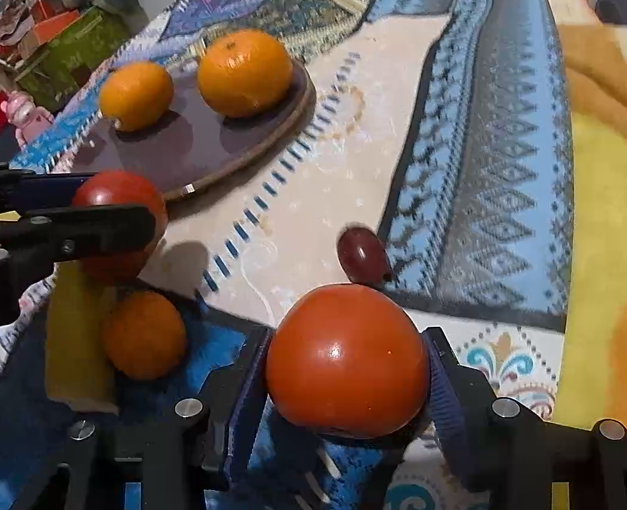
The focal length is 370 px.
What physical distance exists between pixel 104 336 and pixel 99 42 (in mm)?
1675

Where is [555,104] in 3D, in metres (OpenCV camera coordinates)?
(0.120, -0.076, 0.146)

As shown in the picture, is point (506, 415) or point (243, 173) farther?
point (243, 173)

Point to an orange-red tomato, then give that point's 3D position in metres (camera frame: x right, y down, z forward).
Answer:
(346, 359), at (0.008, 0.025, 0.087)

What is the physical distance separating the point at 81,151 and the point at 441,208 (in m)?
0.272

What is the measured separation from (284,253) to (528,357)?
11.3 cm

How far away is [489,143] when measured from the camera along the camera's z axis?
15.7 cm

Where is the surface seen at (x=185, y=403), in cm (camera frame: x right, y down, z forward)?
(-3.0, 3.5, 7.8)

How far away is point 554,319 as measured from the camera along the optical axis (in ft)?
0.373

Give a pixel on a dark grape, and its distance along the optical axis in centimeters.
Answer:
(363, 255), 14.7 centimeters

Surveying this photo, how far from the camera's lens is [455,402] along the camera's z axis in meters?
0.077

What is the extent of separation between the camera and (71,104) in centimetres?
93.1

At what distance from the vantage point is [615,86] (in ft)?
0.435

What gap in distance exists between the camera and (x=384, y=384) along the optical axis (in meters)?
0.084

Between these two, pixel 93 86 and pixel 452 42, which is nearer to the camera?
pixel 452 42

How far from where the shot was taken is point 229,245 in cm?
18.1

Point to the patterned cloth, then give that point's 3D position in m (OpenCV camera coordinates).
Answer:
(479, 137), at (0.080, -0.057, 0.161)

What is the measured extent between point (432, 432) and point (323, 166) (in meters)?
0.144

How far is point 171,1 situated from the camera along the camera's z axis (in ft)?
4.143

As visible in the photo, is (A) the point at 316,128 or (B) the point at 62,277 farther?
(A) the point at 316,128
